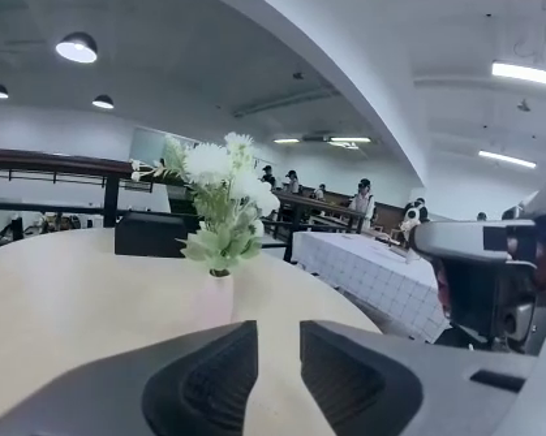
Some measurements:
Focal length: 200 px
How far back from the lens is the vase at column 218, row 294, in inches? It's about 10.6 in away.
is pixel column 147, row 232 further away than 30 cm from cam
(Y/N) Y
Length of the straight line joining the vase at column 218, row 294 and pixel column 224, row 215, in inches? They're about 4.6 in apart.
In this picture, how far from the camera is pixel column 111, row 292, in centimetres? About 32.2 cm.
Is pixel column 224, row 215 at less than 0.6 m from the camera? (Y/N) Y
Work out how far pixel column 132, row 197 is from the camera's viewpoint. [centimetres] 383.6 cm, roughly.
